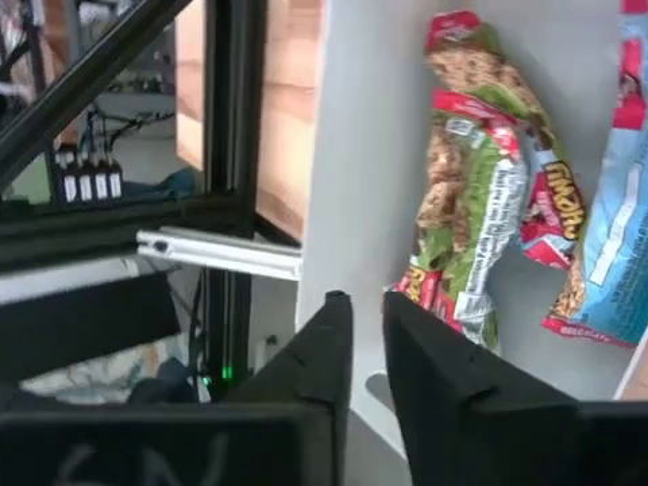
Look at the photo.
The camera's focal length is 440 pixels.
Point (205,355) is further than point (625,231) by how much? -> Roughly 366 millimeters
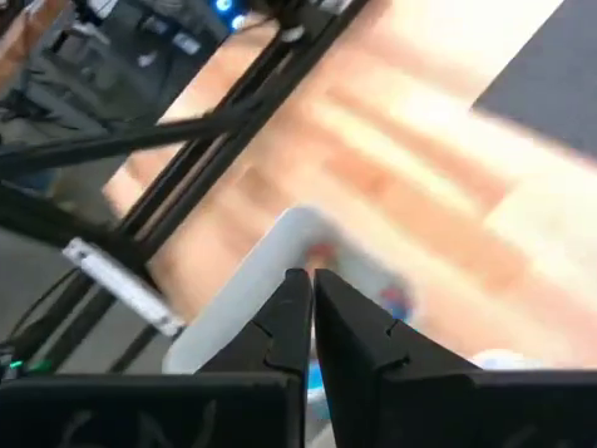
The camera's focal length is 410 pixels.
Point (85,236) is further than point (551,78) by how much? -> Roughly 79 millimeters
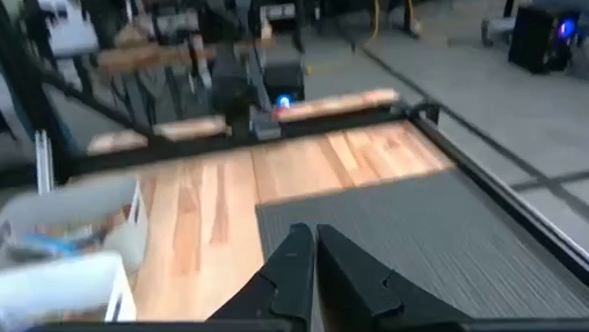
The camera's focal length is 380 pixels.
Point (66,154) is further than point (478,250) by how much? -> Roughly 232 millimeters
